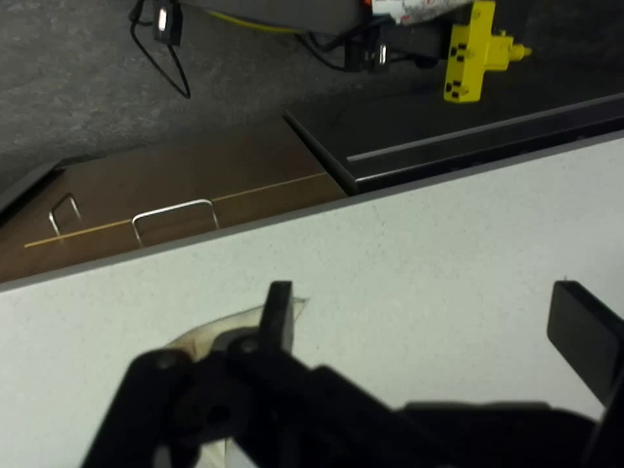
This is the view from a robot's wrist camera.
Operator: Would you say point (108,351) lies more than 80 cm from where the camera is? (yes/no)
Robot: No
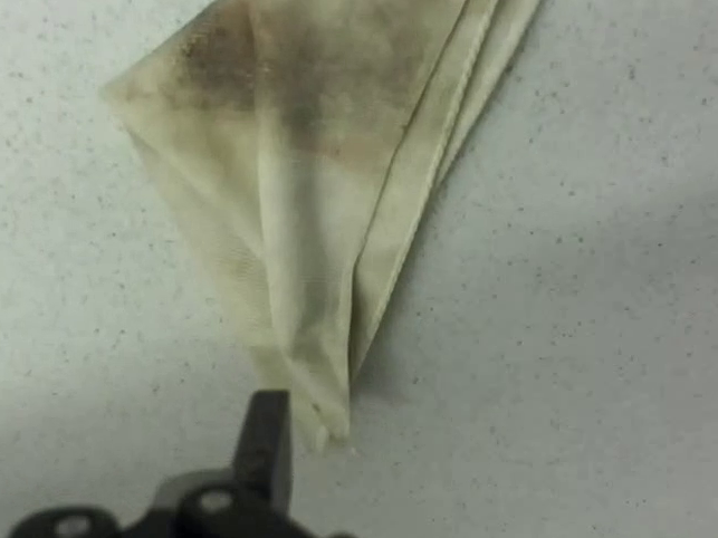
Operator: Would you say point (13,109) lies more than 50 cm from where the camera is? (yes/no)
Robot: No
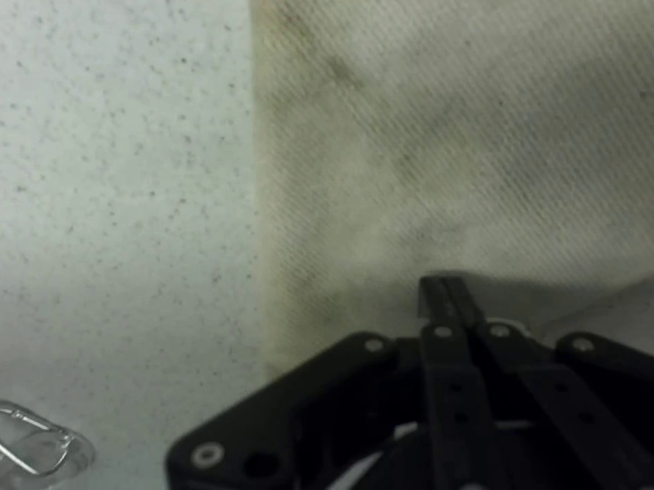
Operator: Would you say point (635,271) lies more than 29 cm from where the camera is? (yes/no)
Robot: No
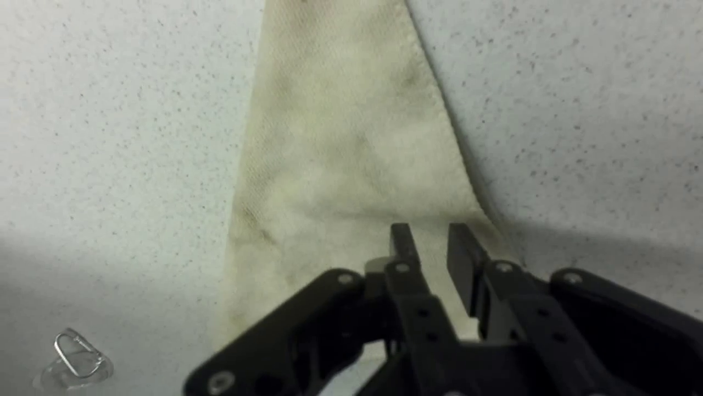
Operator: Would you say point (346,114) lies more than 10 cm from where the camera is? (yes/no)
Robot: Yes
